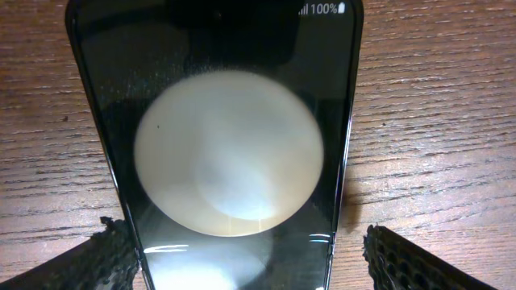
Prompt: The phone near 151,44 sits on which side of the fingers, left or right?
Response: Left.

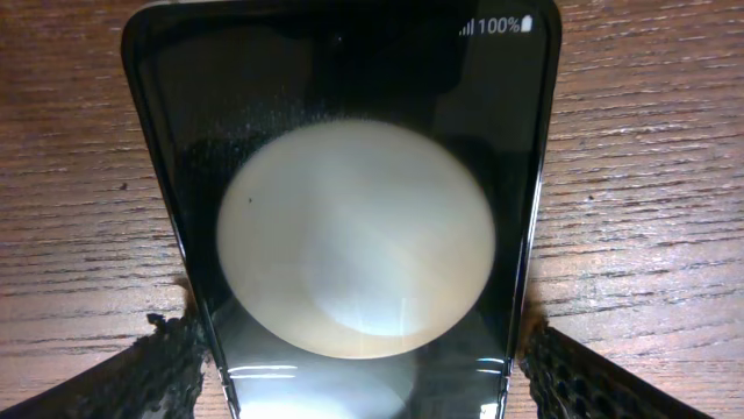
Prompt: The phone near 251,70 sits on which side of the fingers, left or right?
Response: Left.

